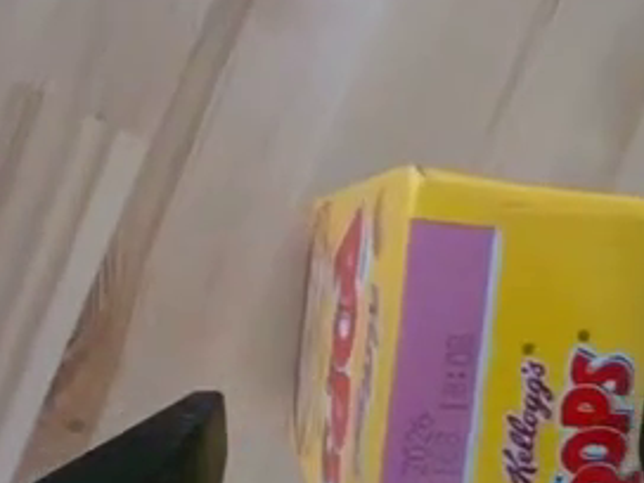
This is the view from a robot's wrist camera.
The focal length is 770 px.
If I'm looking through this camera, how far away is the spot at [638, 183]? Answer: About 0.237 metres.
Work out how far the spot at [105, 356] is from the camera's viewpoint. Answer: About 0.221 metres.
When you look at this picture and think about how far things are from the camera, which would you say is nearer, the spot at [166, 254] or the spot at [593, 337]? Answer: The spot at [593, 337].
